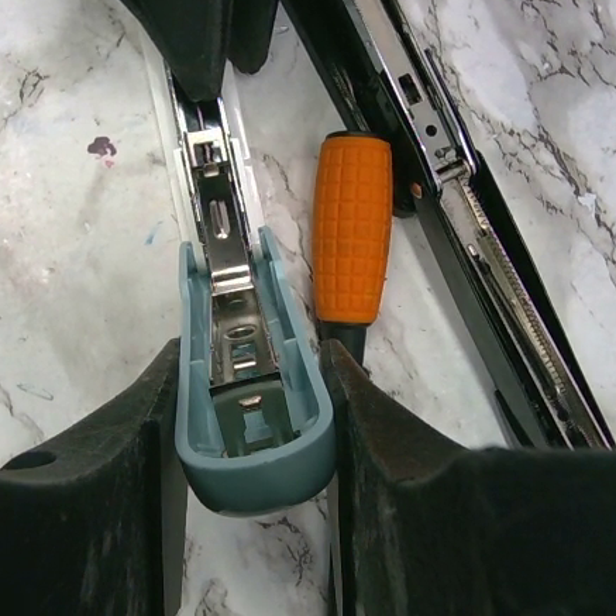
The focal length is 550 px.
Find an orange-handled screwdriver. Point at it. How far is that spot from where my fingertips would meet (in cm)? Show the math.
Where the fingertips would meet: pixel (267, 354), depth ≈ 14.9 cm
Orange-handled screwdriver: pixel (351, 206), depth ≈ 18.0 cm
Forward = object depth - fingertip depth = 18.0 - 14.9 = 3.1 cm
Right of the fingertips ≈ 2.6 cm
Down from the fingertips ≈ -4.4 cm
Distance = sqrt(forward^2 + right^2 + down^2) = sqrt(3.1^2 + 2.6^2 + (-4.4)^2) = 6.0 cm
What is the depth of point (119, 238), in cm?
19.7
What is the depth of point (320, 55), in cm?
20.6
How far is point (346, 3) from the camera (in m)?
0.187
